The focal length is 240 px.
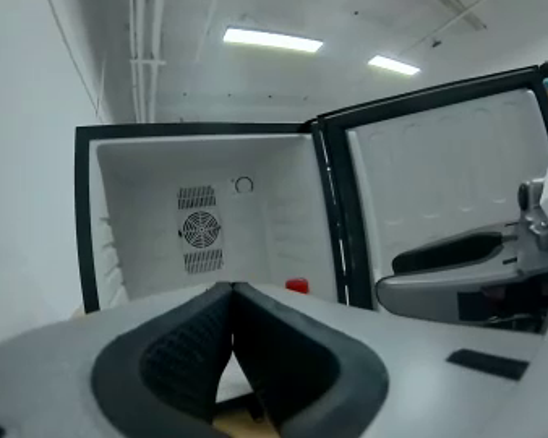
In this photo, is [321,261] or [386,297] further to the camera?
[321,261]

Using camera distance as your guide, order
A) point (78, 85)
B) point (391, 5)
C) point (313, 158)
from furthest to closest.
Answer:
point (391, 5)
point (78, 85)
point (313, 158)

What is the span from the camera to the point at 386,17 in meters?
2.91

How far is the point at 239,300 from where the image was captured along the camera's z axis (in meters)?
0.10

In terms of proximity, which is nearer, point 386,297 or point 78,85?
point 386,297

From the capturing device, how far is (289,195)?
0.52m

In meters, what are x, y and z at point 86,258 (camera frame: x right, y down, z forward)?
(-0.244, 0.065, 0.274)

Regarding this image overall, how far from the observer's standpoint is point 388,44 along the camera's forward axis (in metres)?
3.65

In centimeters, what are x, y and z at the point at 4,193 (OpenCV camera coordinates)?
(-85.0, -2.9, 50.2)

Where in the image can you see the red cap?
(297, 287)

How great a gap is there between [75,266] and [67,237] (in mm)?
209

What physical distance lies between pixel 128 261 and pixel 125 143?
0.29 metres

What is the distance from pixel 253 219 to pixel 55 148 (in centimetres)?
117.9

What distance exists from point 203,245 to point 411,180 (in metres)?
0.44

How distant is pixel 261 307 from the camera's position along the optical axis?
0.09 meters

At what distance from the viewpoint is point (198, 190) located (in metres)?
0.55

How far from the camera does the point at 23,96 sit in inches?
21.81

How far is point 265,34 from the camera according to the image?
2135mm
